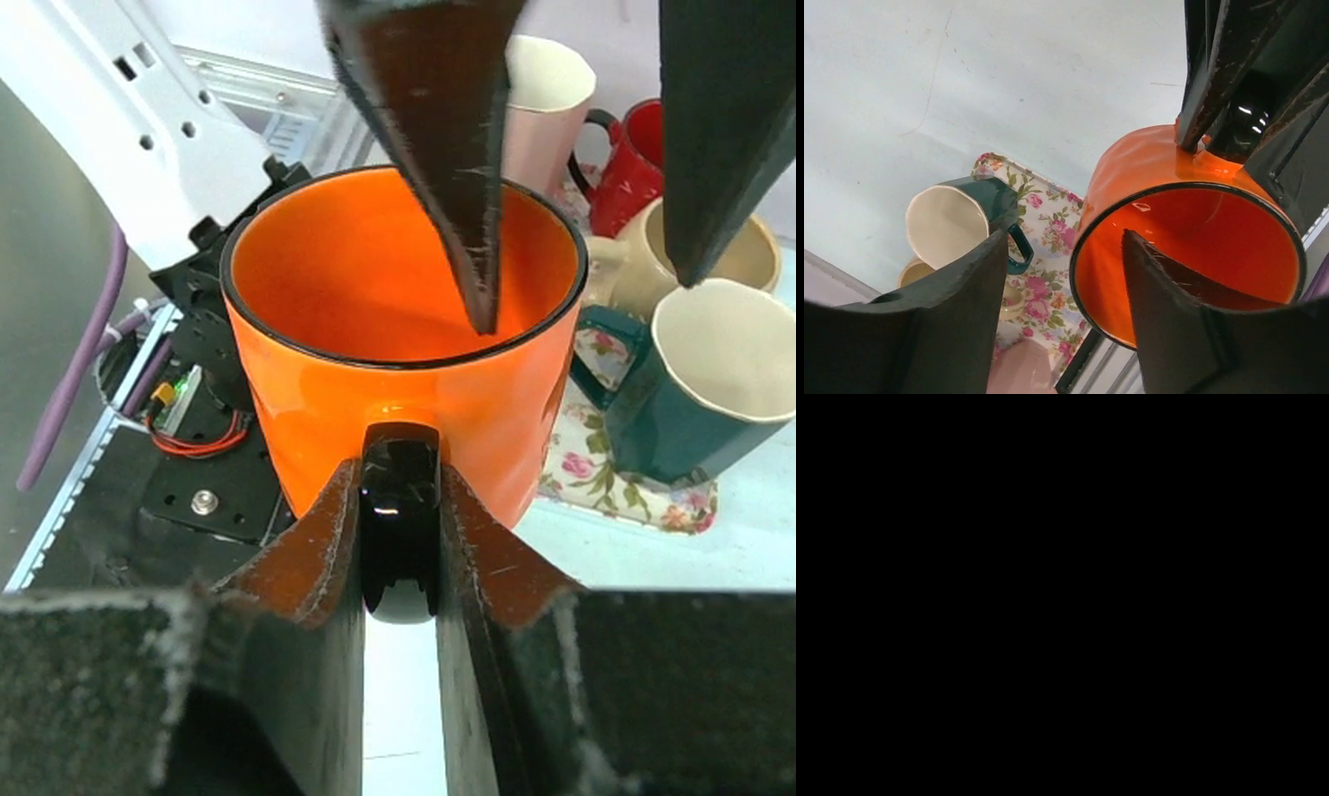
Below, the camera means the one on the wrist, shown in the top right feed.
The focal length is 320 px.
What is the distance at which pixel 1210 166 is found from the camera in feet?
0.37

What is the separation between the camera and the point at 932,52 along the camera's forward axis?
0.37 meters

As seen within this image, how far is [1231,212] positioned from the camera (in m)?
0.16

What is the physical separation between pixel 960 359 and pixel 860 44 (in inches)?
17.26

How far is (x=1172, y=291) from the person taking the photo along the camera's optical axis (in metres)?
0.08

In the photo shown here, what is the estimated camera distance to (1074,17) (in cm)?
33.1

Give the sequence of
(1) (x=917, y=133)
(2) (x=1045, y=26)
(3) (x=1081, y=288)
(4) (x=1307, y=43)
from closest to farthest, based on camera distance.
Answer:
(4) (x=1307, y=43), (3) (x=1081, y=288), (2) (x=1045, y=26), (1) (x=917, y=133)

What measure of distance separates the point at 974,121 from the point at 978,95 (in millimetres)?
30

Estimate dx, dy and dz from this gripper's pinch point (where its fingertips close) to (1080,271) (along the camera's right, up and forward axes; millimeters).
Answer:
(6, -13, -10)

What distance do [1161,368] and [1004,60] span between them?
34.8 cm

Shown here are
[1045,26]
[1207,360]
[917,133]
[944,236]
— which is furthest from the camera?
[917,133]

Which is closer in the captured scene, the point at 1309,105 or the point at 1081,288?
the point at 1309,105

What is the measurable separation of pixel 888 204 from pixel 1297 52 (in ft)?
1.49

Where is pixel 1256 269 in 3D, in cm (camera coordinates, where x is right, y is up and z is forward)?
(8.3, -3.1, 14.1)

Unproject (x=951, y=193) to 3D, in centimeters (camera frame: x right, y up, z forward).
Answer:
(-10.8, 0.6, 29.2)

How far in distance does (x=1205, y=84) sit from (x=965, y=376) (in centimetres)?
11.2

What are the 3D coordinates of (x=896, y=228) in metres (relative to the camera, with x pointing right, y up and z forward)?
(-0.233, -0.039, 0.430)

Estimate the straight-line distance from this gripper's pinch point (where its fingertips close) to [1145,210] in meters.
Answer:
0.06

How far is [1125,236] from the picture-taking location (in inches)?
5.47

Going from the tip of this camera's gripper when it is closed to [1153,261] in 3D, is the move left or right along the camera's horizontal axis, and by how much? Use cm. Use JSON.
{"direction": "right", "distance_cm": 2.9}

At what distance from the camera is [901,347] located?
55mm

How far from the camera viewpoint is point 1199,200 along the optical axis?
0.587 feet

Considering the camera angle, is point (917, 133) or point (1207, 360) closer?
point (1207, 360)

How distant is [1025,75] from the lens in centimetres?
35.3

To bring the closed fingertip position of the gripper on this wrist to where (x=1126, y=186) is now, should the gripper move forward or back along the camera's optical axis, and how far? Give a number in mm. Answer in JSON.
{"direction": "back", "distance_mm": 30}

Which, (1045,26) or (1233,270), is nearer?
(1233,270)

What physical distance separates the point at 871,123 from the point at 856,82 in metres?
0.05
